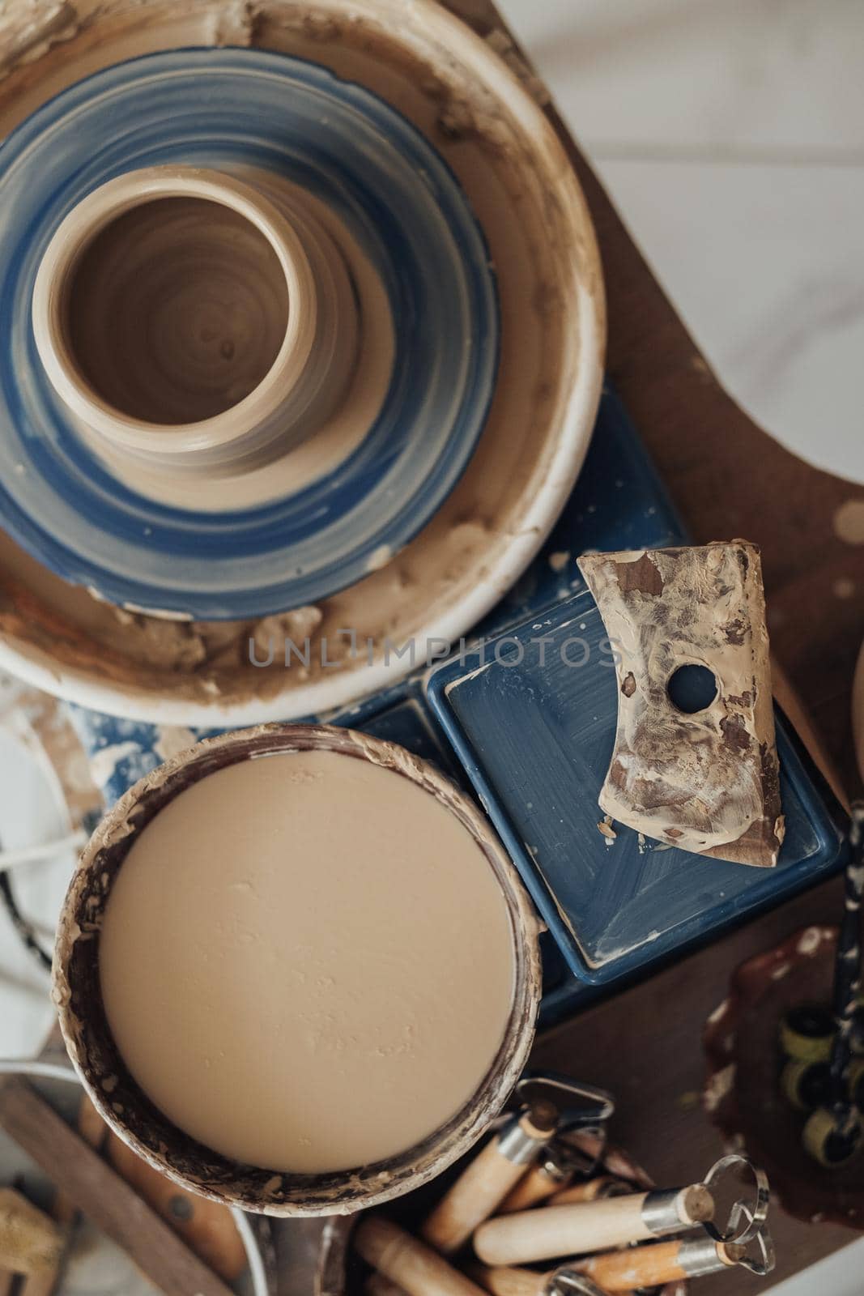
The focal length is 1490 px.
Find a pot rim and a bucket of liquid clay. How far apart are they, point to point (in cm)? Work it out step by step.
Pot rim: at (69, 261), depth ~ 68.9 cm
Bucket of liquid clay: at (295, 971), depth ~ 73.6 cm
Offset in the image plane ~ 35.3 cm
Depth offset = 73.6 - 68.9 = 4.7 cm
Total distance = sqrt(offset in the image plane**2 + depth offset**2) = sqrt(35.3**2 + 4.7**2) = 35.6 cm
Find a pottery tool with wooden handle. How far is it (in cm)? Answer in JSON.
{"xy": [626, 1220], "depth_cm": 71.1}
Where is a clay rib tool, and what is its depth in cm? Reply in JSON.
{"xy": [706, 735], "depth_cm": 66.0}
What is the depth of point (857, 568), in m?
0.85
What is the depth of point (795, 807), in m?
0.69
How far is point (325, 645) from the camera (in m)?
0.80
